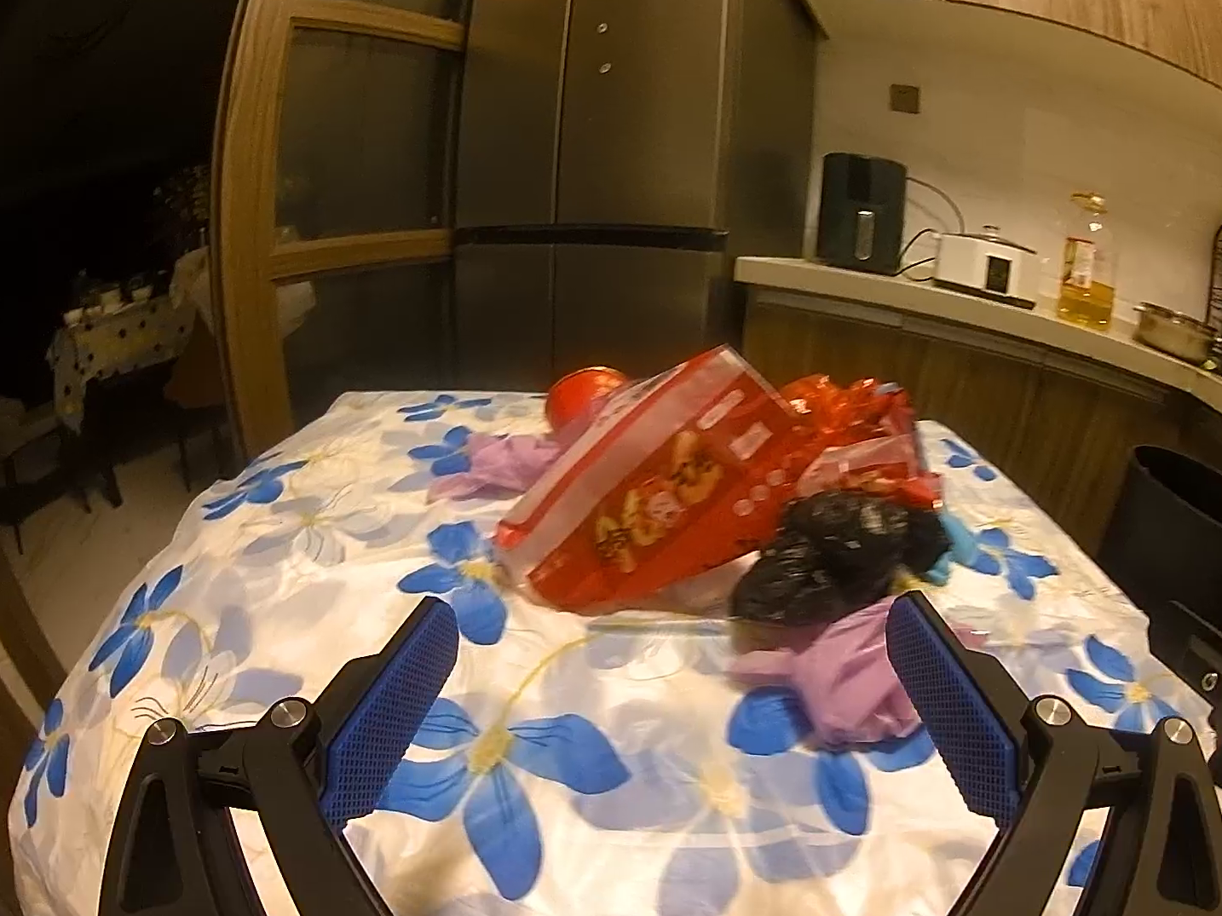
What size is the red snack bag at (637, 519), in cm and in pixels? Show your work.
Physical size ≈ 14.9 cm
Edge pixels: (555, 603), (769, 386)
Apparent size = sqrt((769 - 555)^2 + (603 - 386)^2) = 305 px
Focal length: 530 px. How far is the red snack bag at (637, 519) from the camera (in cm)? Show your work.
Distance = focal length * physical size / apparent size = 530 * 14.9 / 305 = 25.9 cm
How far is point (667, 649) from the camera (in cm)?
23.7
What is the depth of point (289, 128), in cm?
72.5
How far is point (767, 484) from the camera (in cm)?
24.2
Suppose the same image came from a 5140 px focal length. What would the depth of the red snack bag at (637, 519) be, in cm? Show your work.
Distance = focal length * physical size / apparent size = 5140 * 14.9 / 305 = 251.1 cm
